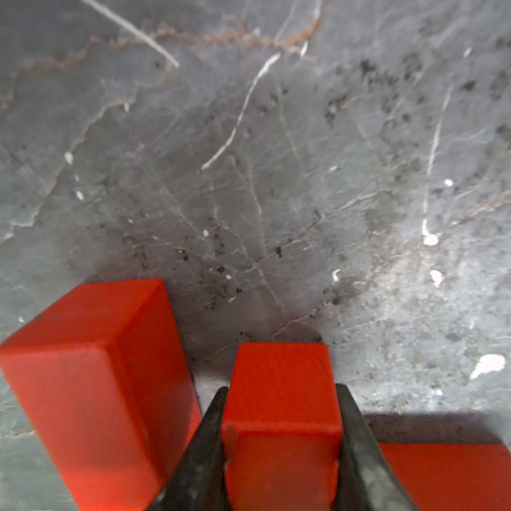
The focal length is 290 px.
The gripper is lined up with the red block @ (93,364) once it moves 0.043 meters left and 0.036 meters up.
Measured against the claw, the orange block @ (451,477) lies right.
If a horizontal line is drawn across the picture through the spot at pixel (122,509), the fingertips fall above it.
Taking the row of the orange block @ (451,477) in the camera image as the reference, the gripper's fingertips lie above it.
